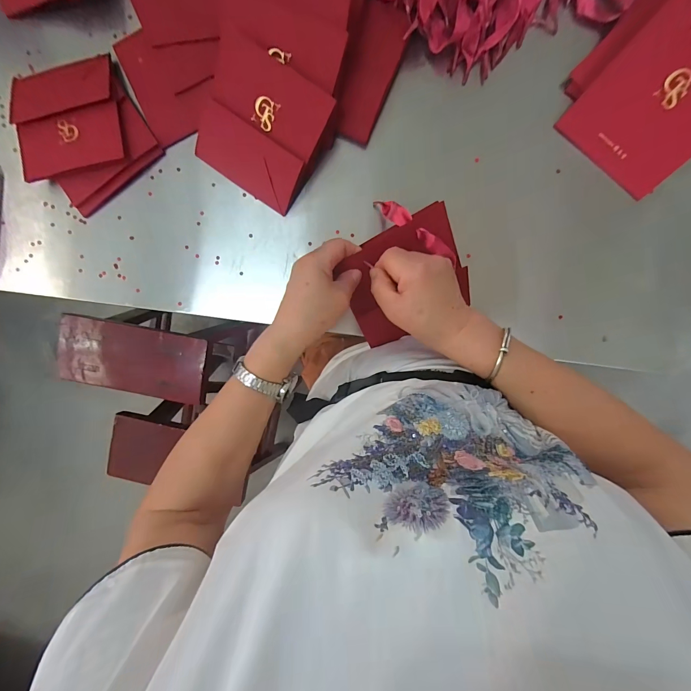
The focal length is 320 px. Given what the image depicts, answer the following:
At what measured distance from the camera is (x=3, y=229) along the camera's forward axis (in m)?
0.44

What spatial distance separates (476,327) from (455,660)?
0.24m

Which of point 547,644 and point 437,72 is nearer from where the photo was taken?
point 547,644

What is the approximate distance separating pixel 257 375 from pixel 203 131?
328mm

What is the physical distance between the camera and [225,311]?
42.6 cm

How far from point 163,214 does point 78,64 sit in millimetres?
220

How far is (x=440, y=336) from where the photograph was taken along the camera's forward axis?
30.2 cm

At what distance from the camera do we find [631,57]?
0.35 metres

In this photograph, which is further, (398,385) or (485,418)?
(398,385)

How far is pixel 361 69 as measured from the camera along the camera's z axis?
38.1cm

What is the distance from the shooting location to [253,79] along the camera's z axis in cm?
36.7

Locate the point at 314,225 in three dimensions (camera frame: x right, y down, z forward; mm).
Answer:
(-40, -157, 418)

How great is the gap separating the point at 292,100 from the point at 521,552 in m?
0.46

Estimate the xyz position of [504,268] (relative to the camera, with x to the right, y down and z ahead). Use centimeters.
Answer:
(24.5, -11.9, 49.2)

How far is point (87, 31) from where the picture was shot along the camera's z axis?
41.9cm

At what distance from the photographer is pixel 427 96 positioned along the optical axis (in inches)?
16.32

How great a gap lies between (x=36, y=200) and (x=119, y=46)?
8.96 inches

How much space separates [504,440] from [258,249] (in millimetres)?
360

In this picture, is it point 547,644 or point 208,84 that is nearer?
point 547,644

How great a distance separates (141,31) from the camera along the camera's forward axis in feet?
1.32

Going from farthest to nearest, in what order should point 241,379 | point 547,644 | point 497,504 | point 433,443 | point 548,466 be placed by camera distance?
point 241,379 → point 433,443 → point 548,466 → point 497,504 → point 547,644

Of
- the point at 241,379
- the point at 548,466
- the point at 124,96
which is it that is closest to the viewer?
the point at 548,466

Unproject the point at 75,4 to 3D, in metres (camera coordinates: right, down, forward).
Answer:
(-0.347, -0.438, 0.412)
